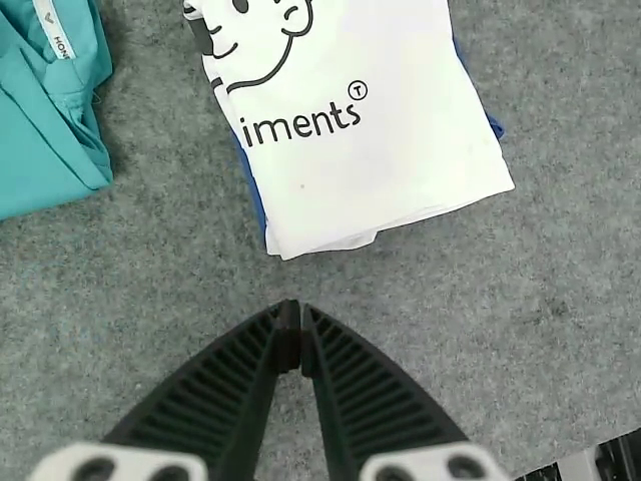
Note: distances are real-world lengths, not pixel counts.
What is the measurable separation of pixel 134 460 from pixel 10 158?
23.2cm

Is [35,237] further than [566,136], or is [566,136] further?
[566,136]

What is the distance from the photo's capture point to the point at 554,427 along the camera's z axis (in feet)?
1.045

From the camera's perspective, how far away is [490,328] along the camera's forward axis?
0.313 meters

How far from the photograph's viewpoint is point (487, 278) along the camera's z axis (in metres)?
0.314

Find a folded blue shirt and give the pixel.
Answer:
(251, 189)

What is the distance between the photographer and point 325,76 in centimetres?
27.1

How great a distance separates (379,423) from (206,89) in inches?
9.76

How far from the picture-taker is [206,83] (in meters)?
0.281

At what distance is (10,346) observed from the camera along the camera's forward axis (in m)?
0.255

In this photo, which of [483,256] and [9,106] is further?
[483,256]

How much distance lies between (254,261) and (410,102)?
0.136 m

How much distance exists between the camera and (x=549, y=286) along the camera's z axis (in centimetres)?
32.3

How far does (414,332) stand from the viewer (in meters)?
0.302

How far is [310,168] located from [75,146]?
0.127 metres

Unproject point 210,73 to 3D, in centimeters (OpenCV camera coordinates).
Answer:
(-7.0, -9.7, 26.4)

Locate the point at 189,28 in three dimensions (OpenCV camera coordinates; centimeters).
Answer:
(-8.7, -13.1, 28.0)

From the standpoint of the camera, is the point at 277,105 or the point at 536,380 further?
the point at 536,380

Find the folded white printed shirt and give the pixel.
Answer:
(380,170)
